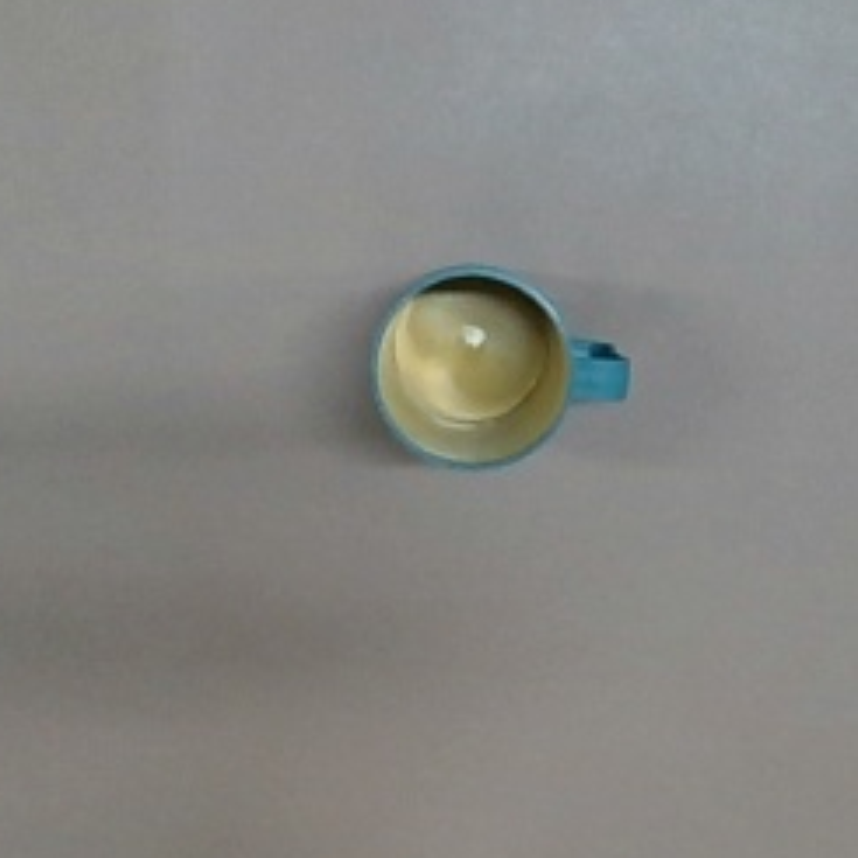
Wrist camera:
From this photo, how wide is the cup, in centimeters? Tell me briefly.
Side to side, the width of the cup is about 9.2 centimeters.

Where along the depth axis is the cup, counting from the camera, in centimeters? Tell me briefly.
The cup appears at a camera distance of 62.7 centimeters.

